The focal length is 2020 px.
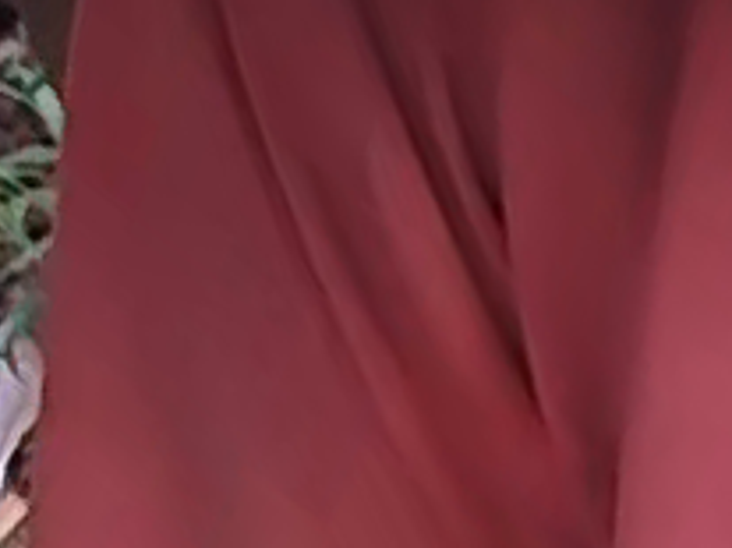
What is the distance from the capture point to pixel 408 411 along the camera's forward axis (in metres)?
0.280

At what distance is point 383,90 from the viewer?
0.265 meters

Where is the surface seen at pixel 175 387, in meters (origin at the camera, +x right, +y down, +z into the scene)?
(-0.028, 0.017, 0.299)

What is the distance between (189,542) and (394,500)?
0.038m

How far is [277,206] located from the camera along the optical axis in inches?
10.98

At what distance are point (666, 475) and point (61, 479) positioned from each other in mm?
111

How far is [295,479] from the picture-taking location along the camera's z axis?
11.39 inches

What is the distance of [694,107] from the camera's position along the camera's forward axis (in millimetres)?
236

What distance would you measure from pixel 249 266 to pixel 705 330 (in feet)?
0.234

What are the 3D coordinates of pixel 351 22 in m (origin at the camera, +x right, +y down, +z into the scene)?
(-0.002, -0.033, 0.266)

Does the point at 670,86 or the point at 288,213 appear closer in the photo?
the point at 670,86

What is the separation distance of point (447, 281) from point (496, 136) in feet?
0.078

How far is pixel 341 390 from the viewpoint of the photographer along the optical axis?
28.2 cm

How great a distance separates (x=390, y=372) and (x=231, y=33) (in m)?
0.052

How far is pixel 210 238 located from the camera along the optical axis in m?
0.287

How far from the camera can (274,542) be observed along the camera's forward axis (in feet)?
0.969

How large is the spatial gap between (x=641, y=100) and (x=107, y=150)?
3.62 inches

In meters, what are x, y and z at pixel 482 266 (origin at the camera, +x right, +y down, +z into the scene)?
(0.015, -0.001, 0.265)

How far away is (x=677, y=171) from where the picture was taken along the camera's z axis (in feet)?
0.780
